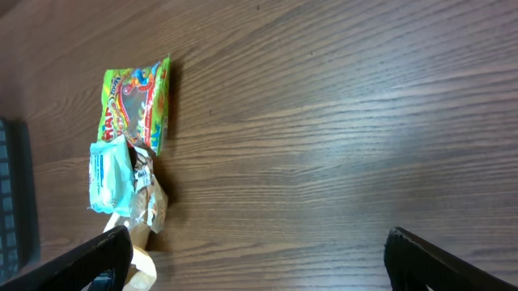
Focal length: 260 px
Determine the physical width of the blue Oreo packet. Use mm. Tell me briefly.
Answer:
Somewhere near 70 mm.
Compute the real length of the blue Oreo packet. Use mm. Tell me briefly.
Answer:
Best guess, 115 mm.
